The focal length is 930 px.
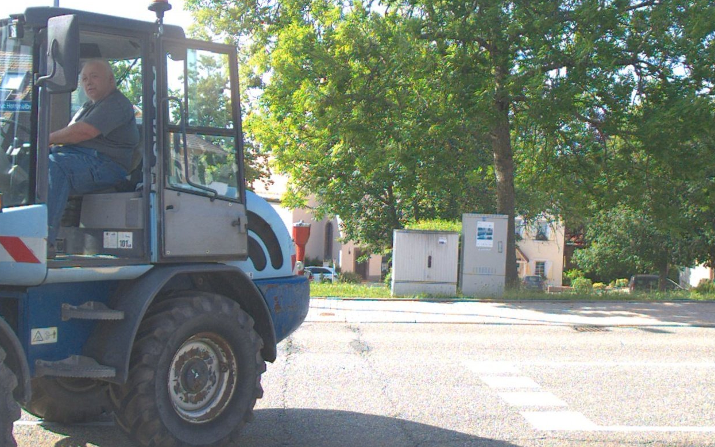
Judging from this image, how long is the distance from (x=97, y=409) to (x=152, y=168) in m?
1.83

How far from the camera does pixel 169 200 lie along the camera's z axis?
19.1ft

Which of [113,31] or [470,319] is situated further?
[470,319]

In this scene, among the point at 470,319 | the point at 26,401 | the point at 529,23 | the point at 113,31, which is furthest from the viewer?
the point at 529,23

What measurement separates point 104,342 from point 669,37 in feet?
46.2

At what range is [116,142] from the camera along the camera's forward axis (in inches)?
242

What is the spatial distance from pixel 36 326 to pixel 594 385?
5.17 m

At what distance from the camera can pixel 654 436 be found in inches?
269

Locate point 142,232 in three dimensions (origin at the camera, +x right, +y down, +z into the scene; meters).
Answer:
(-1.36, 0.06, 5.91)

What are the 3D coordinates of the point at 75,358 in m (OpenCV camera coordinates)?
(-1.72, 0.79, 5.68)

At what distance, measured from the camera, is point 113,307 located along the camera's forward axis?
582 cm

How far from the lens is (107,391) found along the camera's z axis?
687 cm

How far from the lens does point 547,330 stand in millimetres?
12794

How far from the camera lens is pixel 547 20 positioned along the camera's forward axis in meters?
16.7

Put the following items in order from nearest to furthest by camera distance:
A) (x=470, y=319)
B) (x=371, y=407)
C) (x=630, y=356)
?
(x=371, y=407) < (x=630, y=356) < (x=470, y=319)

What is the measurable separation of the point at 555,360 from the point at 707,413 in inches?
107

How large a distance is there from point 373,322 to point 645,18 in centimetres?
853

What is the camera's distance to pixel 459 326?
42.9 ft

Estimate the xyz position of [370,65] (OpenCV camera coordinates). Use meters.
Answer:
(0.23, -2.80, 17.33)

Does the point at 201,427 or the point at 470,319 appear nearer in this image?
the point at 201,427

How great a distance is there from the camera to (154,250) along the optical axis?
5.94m

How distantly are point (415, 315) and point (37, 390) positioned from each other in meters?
9.13

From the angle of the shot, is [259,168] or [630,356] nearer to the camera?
[259,168]
